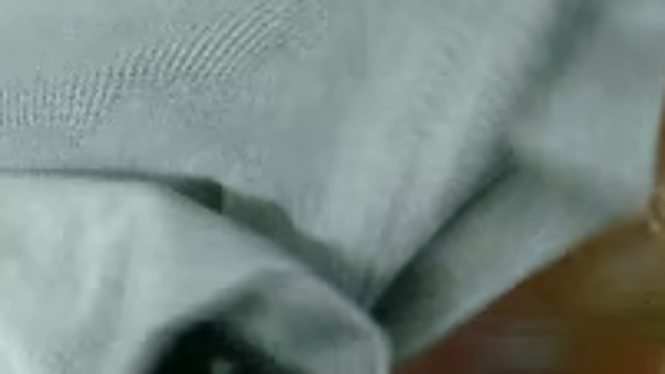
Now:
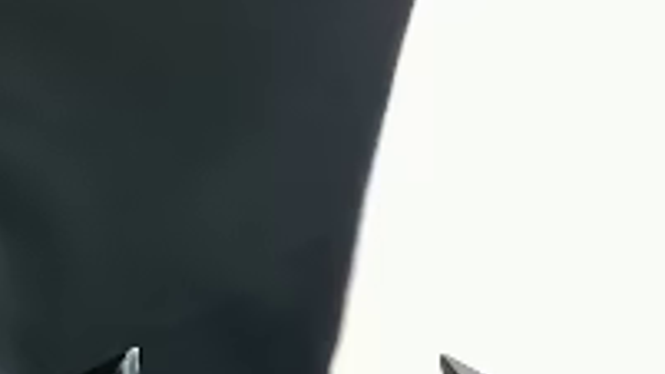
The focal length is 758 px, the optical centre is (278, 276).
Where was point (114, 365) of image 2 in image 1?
on the gripper
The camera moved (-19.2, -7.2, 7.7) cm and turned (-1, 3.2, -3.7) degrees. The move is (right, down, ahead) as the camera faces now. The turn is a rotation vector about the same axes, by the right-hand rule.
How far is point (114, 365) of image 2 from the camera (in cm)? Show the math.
Match in image 1: it moves with the camera, so can't triangulate
Estimated depth ≈ 15.5 cm
